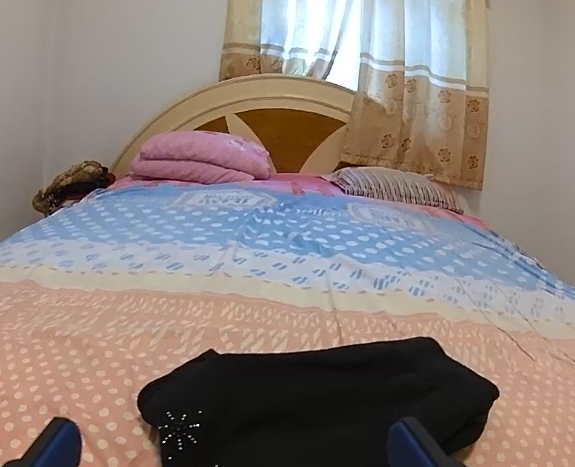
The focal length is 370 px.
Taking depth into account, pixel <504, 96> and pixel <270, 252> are 2.0 m apart.
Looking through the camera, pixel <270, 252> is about 0.7 m away.
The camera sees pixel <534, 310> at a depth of 0.6 m.
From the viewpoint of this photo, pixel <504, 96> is 1.9 m away.
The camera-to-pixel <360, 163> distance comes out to 1.9 m.
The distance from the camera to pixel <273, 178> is 1.7 m.
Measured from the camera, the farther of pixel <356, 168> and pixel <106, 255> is pixel <356, 168>.
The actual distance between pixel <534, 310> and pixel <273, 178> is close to 1.3 m.
